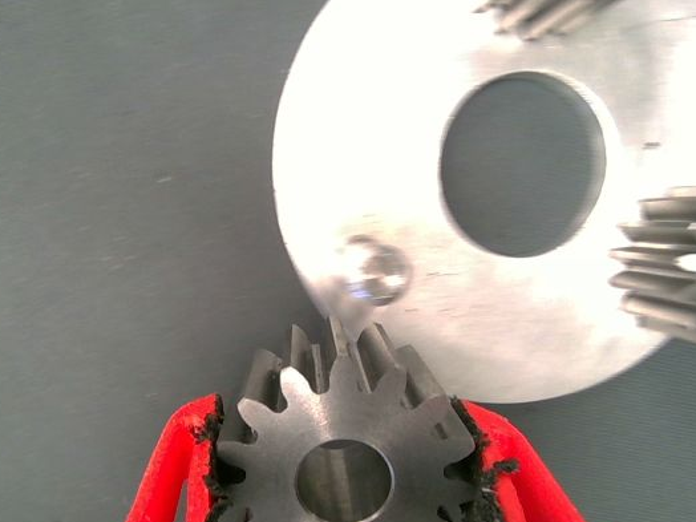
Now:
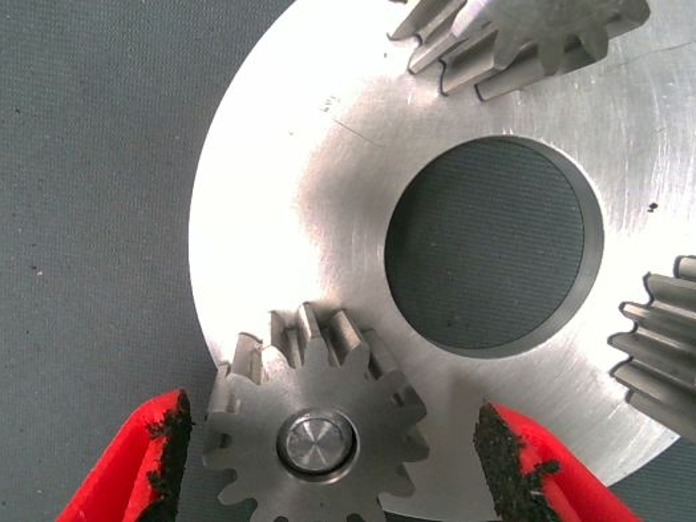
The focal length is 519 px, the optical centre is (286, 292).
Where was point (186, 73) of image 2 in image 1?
[290, 10]
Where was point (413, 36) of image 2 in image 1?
out of view
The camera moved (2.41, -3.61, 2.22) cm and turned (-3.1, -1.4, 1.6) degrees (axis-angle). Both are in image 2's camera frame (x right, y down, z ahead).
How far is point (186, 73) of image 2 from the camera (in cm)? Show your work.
Match in image 1: (290, 10)
Lens distortion: small
Without the rotation = (290, 10) rotated by (3.1, 1.4, -1.6) degrees = (294, -28)
Parallax in x = 294 - 186 = 108 px
Pixels from centre = 294 - 286 = 8 px
Depth = (focal length * move right - pixels from centre * move ahead) / parallax = (519 * 2.41 - 8 * 2.22) / 108 = (1250.79 - 17.76) / 108 = 1233.03 / 108 = 11.4 cm
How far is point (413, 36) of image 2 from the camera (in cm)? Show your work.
Match in image 1: out of view, so can't triangulate
Depth ~ 10.3 cm
